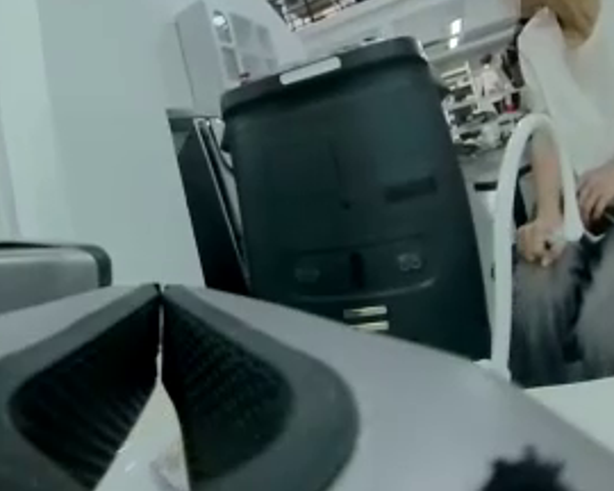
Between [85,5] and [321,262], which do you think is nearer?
[85,5]

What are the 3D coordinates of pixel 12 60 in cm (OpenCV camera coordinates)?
(-46.3, -27.5, 35.4)

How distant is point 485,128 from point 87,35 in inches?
238.94

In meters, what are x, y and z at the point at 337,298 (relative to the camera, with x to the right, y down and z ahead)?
(0.072, 0.124, 0.883)

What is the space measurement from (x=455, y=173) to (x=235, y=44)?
1843 millimetres

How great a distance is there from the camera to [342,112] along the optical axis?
0.739m

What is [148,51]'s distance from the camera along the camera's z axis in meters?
0.507

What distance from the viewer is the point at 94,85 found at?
1.330 feet

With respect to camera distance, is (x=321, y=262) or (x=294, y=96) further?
(x=321, y=262)

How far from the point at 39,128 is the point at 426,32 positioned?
242.27 inches

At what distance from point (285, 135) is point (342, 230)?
250 mm

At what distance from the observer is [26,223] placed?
46.1 cm

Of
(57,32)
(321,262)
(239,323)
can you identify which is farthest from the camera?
(321,262)

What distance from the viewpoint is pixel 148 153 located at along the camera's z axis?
52.0cm

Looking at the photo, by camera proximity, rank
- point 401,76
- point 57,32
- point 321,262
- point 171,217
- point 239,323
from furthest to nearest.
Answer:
point 321,262
point 401,76
point 171,217
point 57,32
point 239,323

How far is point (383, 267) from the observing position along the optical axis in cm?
84.2

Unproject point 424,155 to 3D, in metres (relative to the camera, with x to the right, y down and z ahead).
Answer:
(0.257, -0.177, 0.762)

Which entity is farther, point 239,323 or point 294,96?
point 294,96

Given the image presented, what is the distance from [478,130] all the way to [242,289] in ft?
17.330

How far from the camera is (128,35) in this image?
18.03 inches

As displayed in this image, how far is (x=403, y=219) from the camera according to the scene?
31.63 inches

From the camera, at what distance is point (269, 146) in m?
0.790

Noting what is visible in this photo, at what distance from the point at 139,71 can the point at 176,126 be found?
1.664ft
